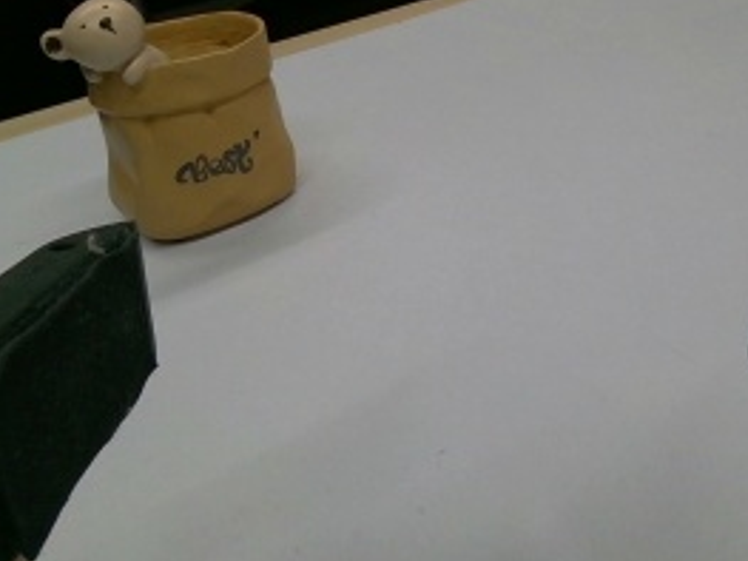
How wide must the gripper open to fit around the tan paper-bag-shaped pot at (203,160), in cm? Around 7.2cm across.
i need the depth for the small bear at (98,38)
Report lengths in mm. Estimated at 215mm.
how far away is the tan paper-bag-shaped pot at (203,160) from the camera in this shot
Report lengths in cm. The depth is 25.3cm.
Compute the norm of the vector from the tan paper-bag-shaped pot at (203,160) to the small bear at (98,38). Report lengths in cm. Close to 5.9cm.
